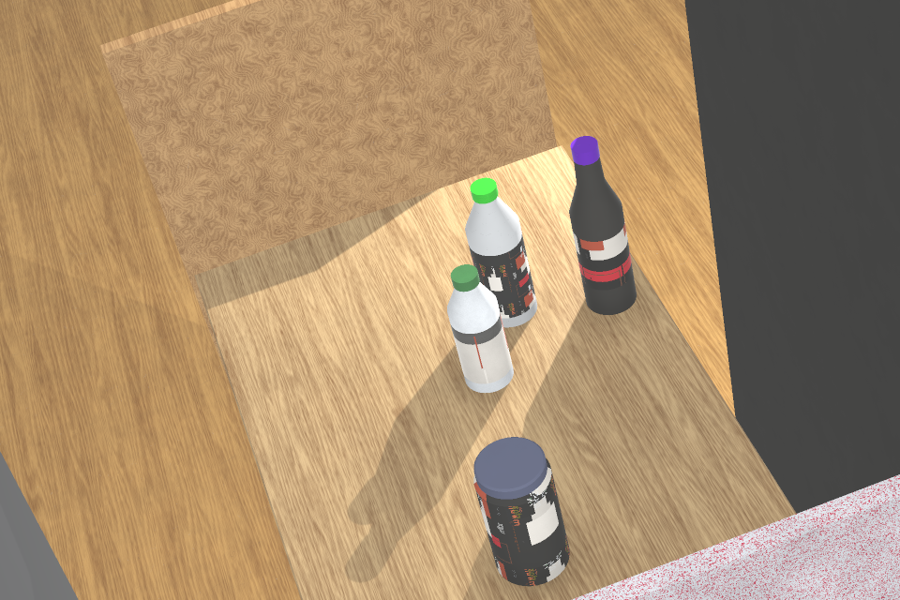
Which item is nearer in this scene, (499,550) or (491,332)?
(499,550)

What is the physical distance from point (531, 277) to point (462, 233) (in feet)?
0.60

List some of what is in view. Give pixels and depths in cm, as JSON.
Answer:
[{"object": "jar", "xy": [521, 511], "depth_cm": 176.7}]

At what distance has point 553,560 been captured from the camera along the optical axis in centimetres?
183.1

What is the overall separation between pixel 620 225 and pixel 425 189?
0.46 metres

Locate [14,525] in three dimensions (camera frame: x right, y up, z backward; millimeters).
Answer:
(-555, -287, -2319)

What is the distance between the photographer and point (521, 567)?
71.89 inches

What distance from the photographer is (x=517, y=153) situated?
96.32 inches

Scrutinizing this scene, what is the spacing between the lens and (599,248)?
6.728 feet

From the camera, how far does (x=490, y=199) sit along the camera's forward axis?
6.655 ft

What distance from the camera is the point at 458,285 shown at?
1.97 meters

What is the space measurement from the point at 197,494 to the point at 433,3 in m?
1.37

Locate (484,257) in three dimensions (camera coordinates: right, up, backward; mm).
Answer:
(39, 48, -2067)

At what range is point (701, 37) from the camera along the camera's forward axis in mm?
2286

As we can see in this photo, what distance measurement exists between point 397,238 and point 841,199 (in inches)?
22.87

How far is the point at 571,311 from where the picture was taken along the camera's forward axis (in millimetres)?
2137

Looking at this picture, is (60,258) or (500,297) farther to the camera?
(60,258)

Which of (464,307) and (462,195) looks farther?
(462,195)
